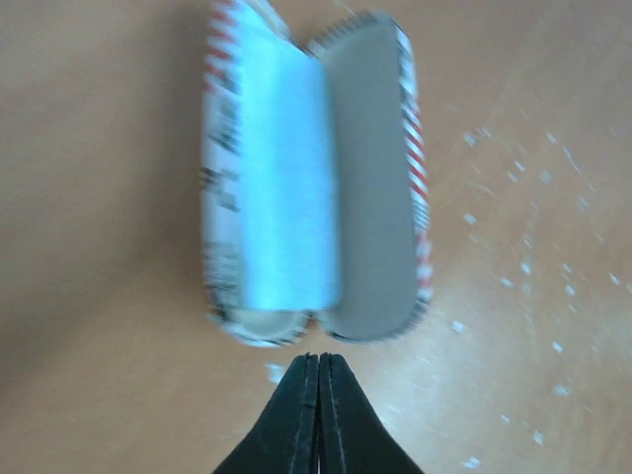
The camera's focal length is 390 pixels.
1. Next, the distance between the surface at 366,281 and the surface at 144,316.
about 9.8 centimetres
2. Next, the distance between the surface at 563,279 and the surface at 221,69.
about 25.1 centimetres
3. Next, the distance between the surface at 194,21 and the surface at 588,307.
about 30.6 centimetres
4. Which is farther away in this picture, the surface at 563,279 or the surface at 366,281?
the surface at 563,279
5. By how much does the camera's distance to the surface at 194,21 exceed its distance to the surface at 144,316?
about 3.6 centimetres
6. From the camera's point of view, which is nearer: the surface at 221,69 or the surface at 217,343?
the surface at 221,69
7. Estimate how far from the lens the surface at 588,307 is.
about 26.2 centimetres
